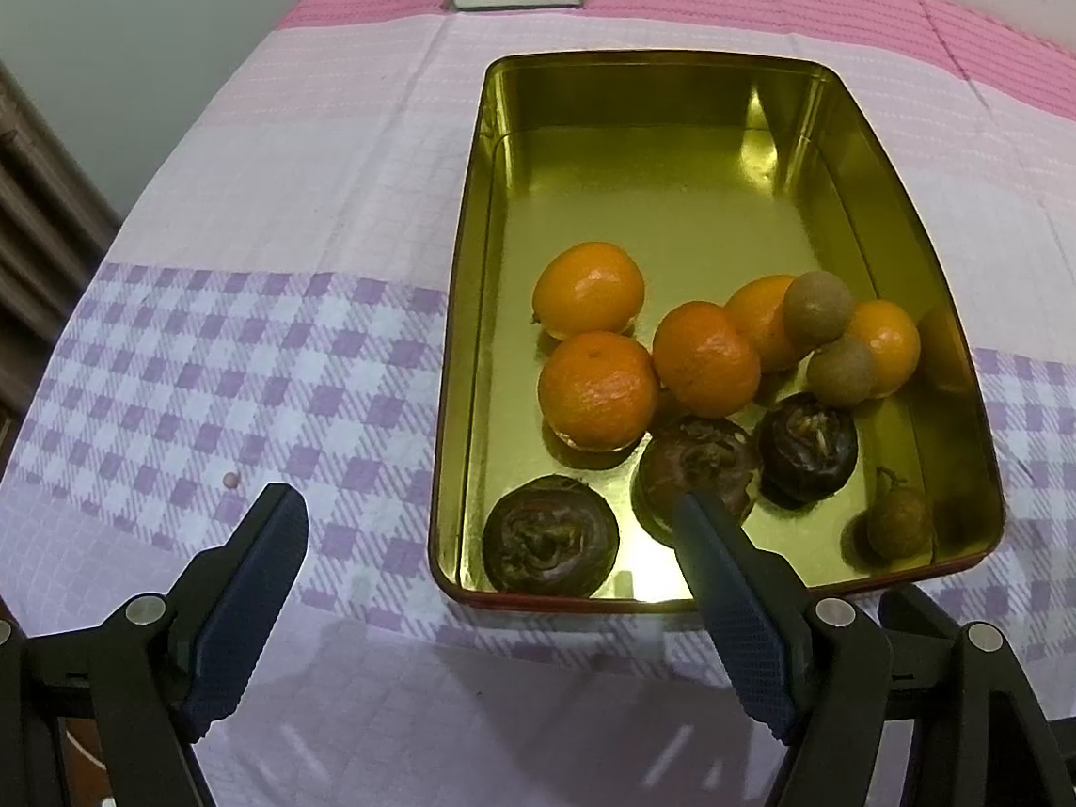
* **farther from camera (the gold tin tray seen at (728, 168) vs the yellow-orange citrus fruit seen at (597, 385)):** The gold tin tray
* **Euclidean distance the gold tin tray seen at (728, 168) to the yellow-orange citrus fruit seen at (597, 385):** 6 inches
